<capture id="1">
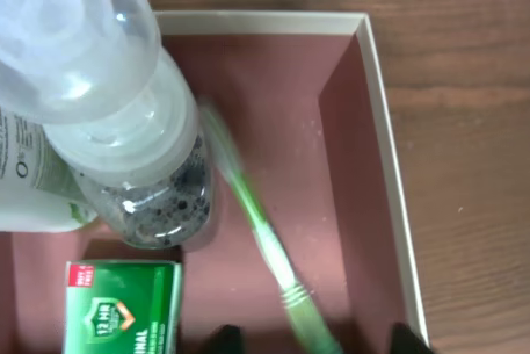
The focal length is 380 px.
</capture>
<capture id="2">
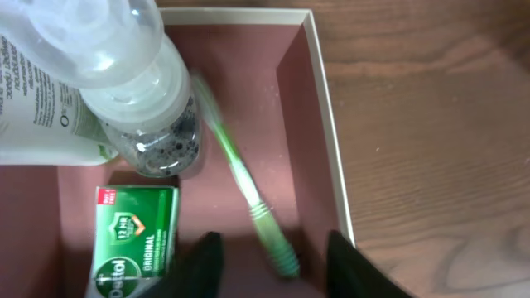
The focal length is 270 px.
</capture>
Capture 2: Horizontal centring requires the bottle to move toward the right.
